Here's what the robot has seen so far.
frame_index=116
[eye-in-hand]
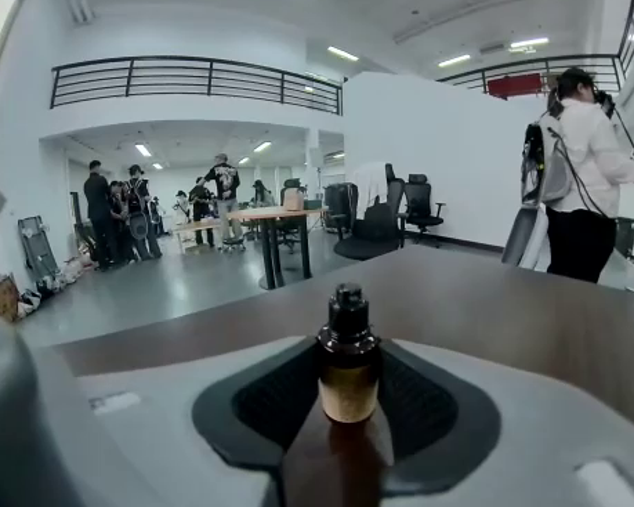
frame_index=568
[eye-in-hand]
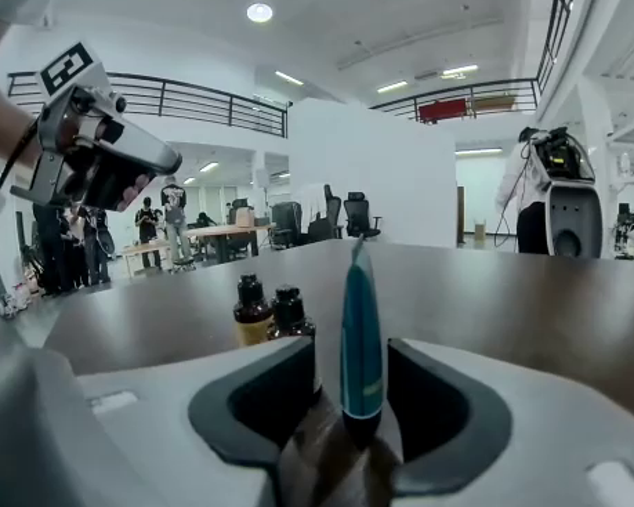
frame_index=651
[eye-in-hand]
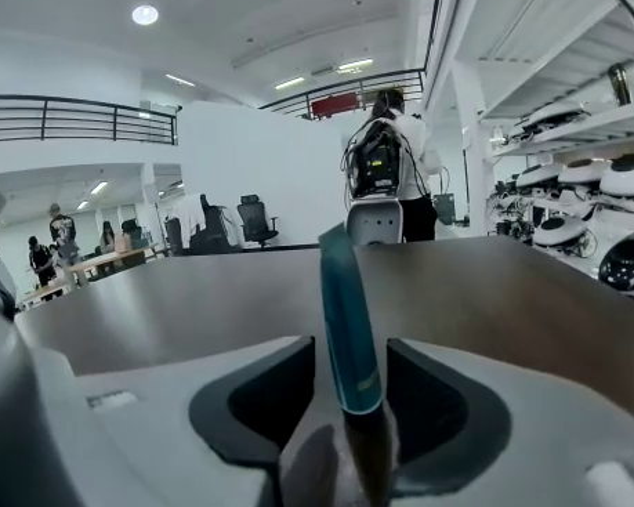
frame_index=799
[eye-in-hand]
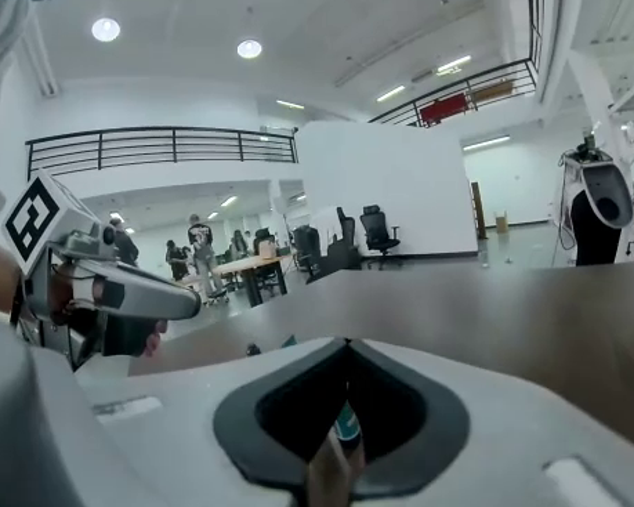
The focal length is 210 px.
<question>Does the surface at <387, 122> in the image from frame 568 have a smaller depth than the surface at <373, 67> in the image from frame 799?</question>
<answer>Yes.</answer>
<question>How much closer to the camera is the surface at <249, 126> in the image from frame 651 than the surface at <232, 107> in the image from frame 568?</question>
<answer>0.6 meters.</answer>
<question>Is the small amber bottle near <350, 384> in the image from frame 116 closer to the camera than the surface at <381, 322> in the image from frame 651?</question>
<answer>Yes.</answer>
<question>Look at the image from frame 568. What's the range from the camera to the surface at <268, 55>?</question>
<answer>4.6 meters.</answer>
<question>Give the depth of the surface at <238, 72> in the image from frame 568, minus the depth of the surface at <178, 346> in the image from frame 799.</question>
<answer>3.7 meters.</answer>
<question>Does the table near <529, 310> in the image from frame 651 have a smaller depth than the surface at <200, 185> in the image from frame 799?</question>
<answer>Yes.</answer>
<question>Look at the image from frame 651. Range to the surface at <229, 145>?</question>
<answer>3.8 meters.</answer>
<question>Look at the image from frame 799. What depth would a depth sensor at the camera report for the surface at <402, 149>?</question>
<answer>3.3 meters.</answer>
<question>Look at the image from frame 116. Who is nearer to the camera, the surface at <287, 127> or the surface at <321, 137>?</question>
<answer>The surface at <287, 127>.</answer>
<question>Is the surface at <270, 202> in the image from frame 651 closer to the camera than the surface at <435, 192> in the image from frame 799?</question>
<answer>No.</answer>
